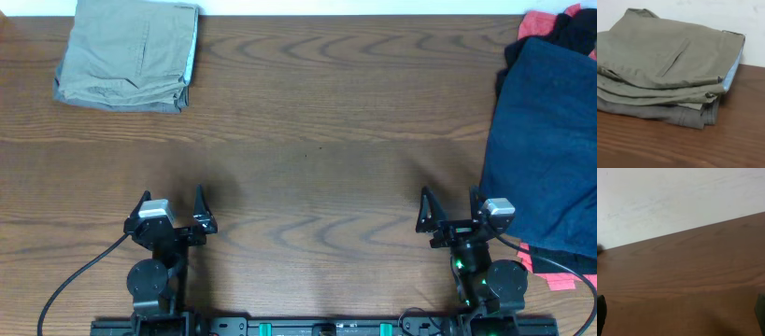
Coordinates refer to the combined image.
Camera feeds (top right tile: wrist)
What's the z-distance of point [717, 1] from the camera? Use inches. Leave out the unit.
21.5
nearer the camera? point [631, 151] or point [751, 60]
point [631, 151]
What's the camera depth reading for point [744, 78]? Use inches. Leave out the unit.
21.0
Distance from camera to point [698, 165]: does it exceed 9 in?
yes
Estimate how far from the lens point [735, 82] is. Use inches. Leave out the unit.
20.3
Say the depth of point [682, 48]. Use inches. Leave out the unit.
19.9
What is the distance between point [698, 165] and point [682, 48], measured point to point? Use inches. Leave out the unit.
10.1
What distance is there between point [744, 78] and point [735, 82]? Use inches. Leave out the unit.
1.3
